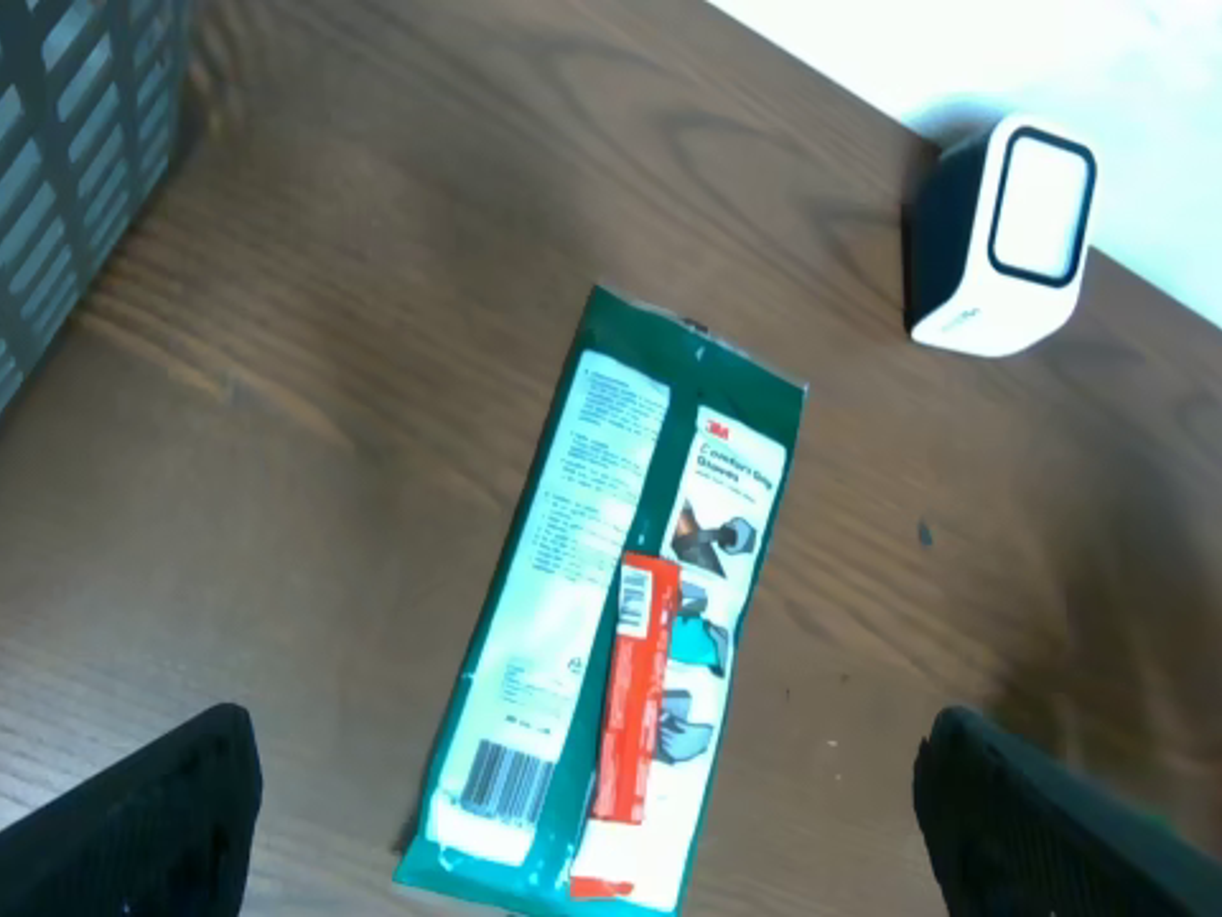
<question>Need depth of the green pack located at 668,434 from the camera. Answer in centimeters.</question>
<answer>43.1</answer>
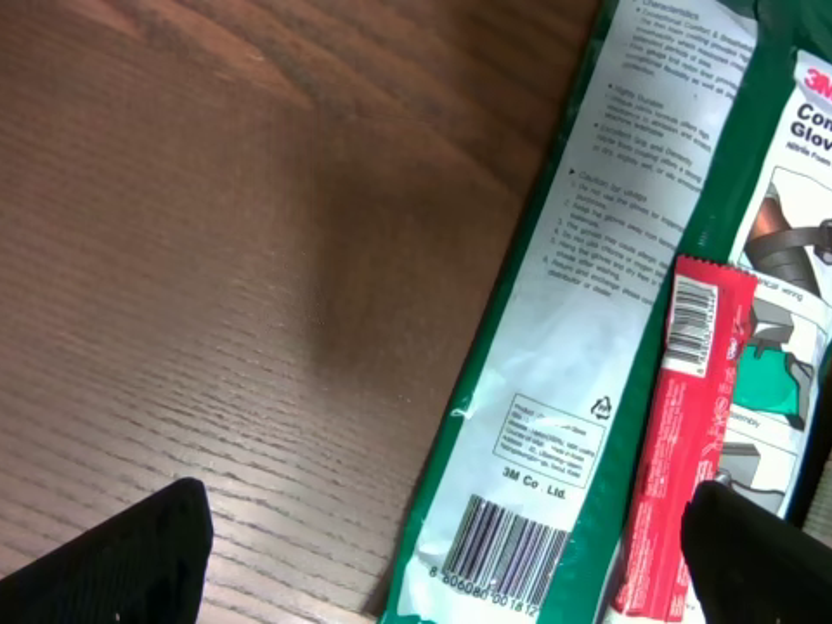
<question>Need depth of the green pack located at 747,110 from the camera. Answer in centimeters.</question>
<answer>20.0</answer>
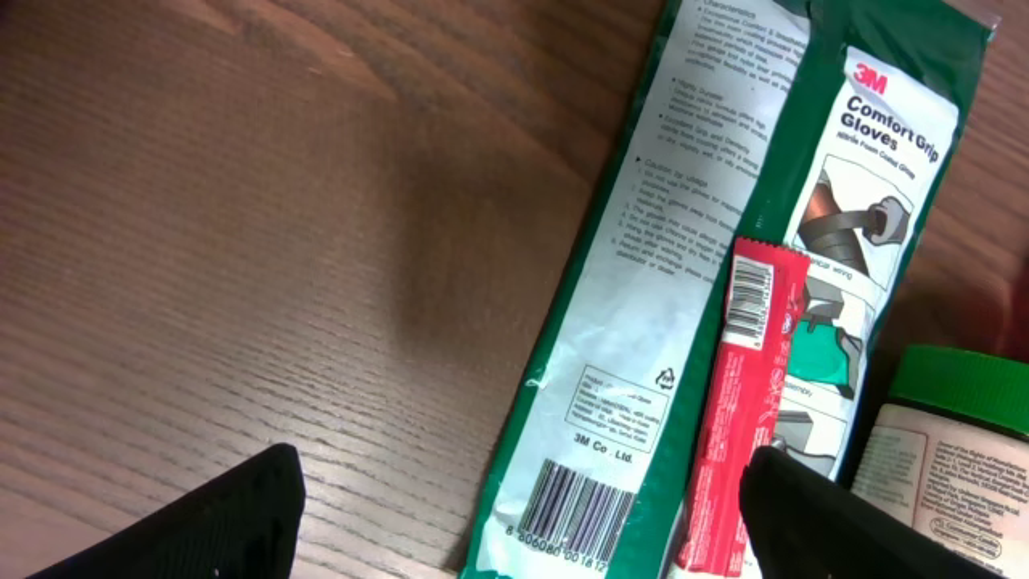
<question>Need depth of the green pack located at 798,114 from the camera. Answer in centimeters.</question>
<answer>20.0</answer>
